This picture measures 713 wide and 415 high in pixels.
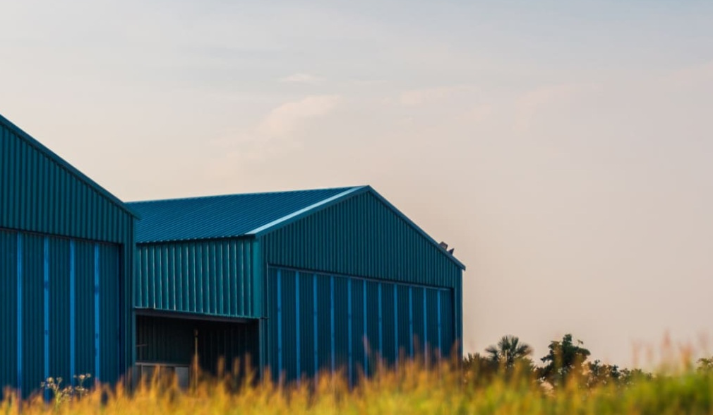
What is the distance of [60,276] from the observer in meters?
31.9

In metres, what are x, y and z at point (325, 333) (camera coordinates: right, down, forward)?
(-0.95, 3.82, 41.60)

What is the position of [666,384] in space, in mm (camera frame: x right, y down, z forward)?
(2572, 1472, 11371)

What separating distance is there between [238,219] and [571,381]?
30.2 metres

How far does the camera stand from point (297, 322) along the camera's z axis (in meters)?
40.4

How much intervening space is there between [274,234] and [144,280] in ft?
15.2

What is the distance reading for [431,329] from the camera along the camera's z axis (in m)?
46.9

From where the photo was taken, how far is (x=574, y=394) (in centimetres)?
1129

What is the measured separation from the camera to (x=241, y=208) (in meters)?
44.0

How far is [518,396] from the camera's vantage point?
11343mm

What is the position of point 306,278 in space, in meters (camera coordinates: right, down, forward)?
(-1.49, 2.12, 41.18)

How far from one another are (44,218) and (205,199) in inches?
596

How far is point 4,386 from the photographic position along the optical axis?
29.6 m

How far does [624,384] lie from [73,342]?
22.2m

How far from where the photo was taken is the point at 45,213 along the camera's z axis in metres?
31.7

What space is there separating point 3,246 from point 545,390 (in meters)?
20.9

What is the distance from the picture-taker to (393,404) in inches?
432
